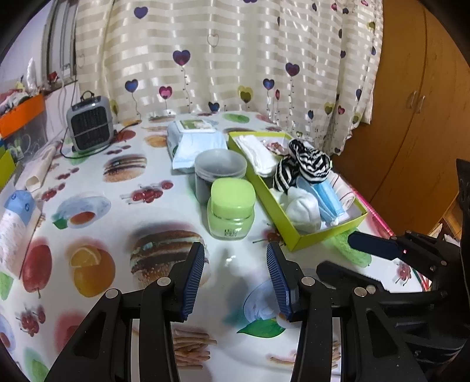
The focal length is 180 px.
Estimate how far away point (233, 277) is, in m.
0.183
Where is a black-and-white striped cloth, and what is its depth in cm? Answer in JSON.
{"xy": [315, 164], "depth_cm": 25.2}
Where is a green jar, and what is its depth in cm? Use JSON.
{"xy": [231, 206], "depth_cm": 17.8}
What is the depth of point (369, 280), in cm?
8.5
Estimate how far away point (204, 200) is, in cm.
25.0
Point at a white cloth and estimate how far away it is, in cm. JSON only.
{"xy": [263, 162], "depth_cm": 27.3}
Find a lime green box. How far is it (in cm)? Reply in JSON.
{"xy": [294, 240], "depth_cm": 20.3}
